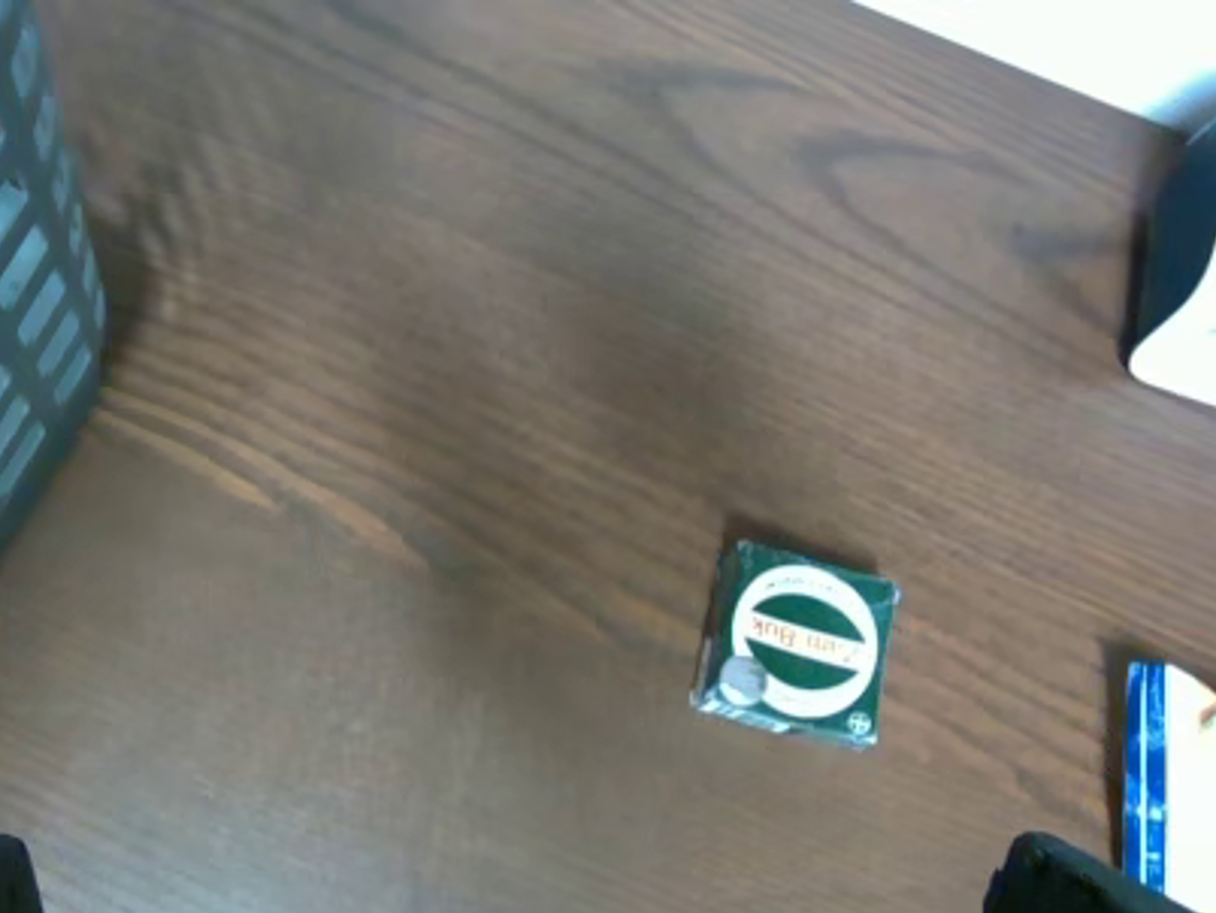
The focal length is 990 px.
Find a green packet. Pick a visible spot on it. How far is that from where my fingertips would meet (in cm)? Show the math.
Where the fingertips would meet: pixel (497, 893), depth ≈ 9.5 cm
Green packet: pixel (797, 618), depth ≈ 35.8 cm
Ahead = object depth - fingertip depth = 35.8 - 9.5 = 26.3 cm
Right of the fingertips ≈ 10.6 cm
Down from the fingertips ≈ -0.8 cm
Distance = √(ahead² + right² + down²) = √(26.3² + 10.6² + (-0.8)²) = 28.4 cm
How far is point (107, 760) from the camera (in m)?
0.344
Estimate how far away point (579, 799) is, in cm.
35.8
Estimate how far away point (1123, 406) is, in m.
0.434
